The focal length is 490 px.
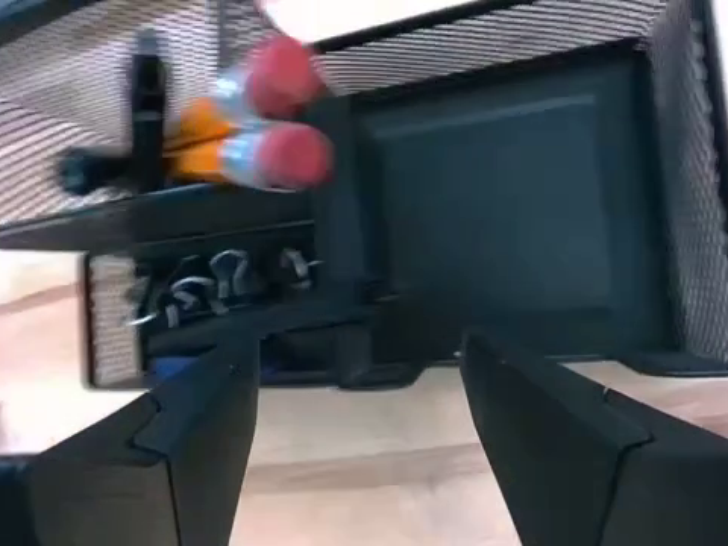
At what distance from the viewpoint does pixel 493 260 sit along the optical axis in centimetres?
17.5

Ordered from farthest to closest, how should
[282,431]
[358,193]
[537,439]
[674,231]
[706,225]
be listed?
[282,431]
[358,193]
[674,231]
[706,225]
[537,439]

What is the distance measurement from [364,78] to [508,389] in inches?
4.70

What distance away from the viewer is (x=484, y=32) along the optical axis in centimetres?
14.6

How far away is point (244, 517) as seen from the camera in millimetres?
204

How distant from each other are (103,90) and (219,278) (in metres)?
0.119

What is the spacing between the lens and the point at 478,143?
177 mm

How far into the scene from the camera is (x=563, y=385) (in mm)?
80

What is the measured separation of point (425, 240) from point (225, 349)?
0.349 feet

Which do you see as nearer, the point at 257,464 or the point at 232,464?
the point at 232,464

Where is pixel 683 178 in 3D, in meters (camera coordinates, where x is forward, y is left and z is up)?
(0.144, -0.089, 0.027)

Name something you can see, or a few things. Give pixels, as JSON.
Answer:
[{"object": "black mesh organizer", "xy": [507, 197]}]

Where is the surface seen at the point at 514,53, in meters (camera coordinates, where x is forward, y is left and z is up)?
(0.162, -0.048, 0.071)

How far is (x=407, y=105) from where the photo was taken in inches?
7.24

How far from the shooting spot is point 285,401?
0.200 meters

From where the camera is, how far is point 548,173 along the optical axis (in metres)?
0.171

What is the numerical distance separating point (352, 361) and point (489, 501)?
73 millimetres

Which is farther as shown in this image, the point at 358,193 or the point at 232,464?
the point at 358,193
